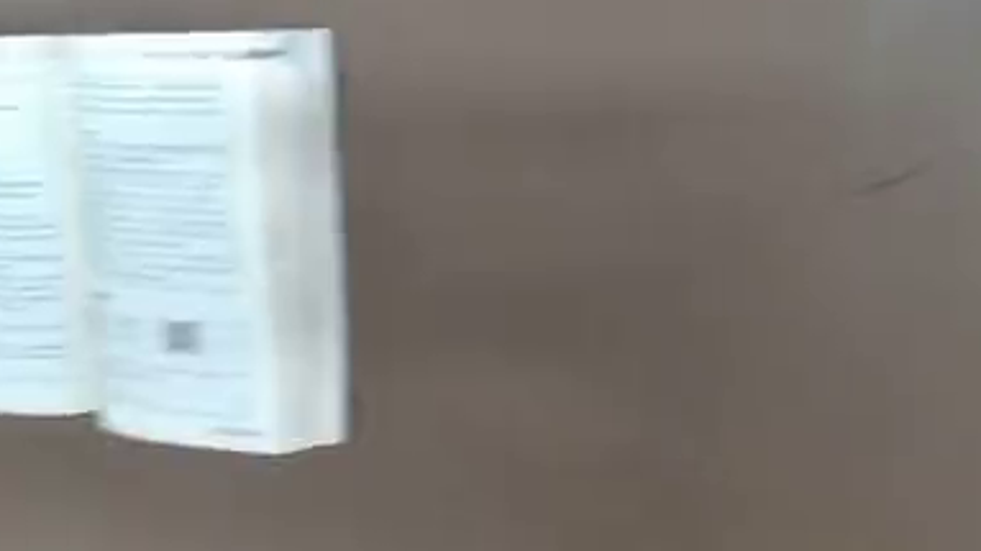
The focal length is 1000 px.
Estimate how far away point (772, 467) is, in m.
0.494
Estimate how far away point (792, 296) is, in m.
0.468
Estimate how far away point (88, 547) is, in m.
0.704
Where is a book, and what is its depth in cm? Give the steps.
Pixel: (113, 203)
Edge pixels: (106, 35), (109, 430)
Apparent size = √((109 - 106)² + (430 - 35)²) = 395 px
Real size ≈ 23.8 cm
Distance from the camera = focal length · real size / apparent size = 1000 · 23.8 / 395 = 60.3 cm
